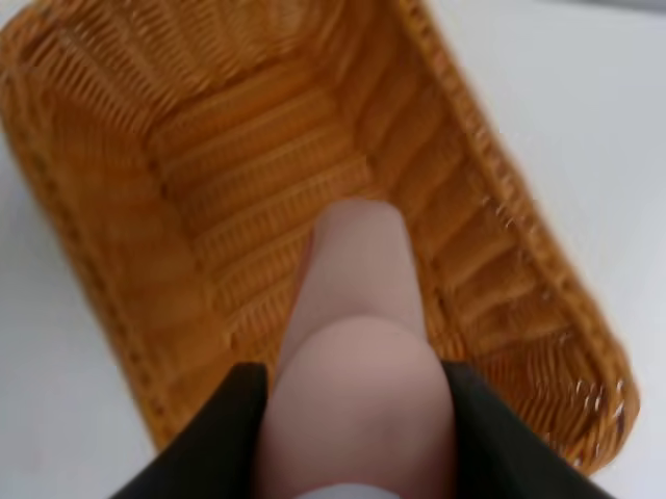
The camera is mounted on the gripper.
i need the depth for the spot at (47, 114)
Report lengths in inches.
Answer:
11.2 in
What is the direct line distance between the spot at (47, 114) and the spot at (645, 376)? Report lengths in inches.
Answer:
13.8 in
Of the spot at (645, 376) and the spot at (522, 212), is the latter farther from the camera? Yes or no?
Answer:
No
